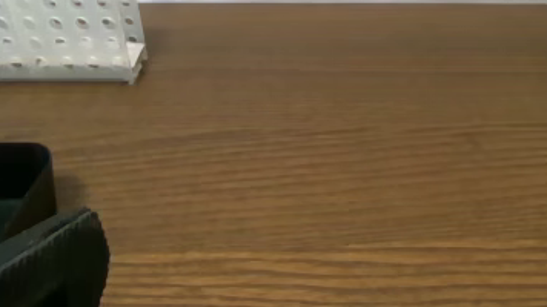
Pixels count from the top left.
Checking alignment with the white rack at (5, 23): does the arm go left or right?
left
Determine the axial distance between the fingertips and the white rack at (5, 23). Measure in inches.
11.7
